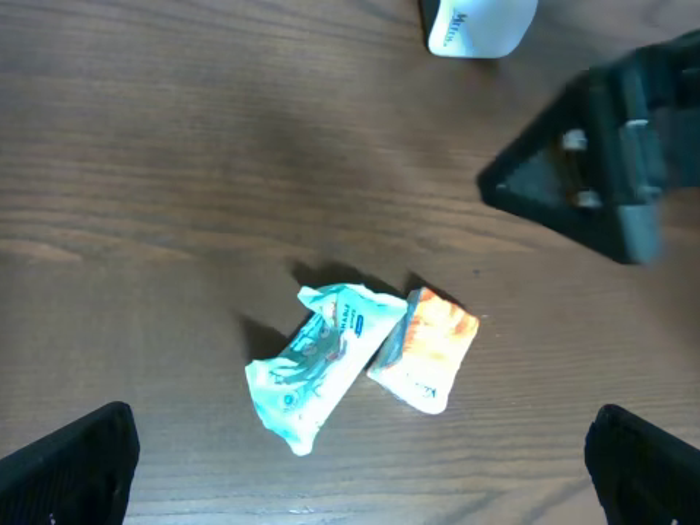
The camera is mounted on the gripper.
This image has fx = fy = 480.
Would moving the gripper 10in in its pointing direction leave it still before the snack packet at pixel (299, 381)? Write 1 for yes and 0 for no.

0

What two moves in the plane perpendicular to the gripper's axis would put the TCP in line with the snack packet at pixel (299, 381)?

1.5in to the left and 4.9in down

